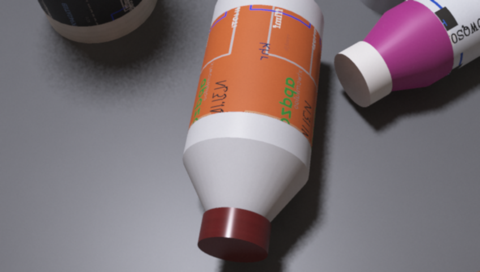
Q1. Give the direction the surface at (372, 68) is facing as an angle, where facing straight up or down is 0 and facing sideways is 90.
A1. 28 degrees

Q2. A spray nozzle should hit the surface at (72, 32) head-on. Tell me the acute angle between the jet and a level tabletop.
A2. 0 degrees

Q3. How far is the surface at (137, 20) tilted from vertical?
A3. 0 degrees

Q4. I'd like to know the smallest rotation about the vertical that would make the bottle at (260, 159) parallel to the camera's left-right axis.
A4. 82 degrees

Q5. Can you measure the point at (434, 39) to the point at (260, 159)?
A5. 11 centimetres

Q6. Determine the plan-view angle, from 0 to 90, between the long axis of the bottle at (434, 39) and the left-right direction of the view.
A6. 31 degrees

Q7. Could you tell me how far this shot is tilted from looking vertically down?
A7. 31 degrees

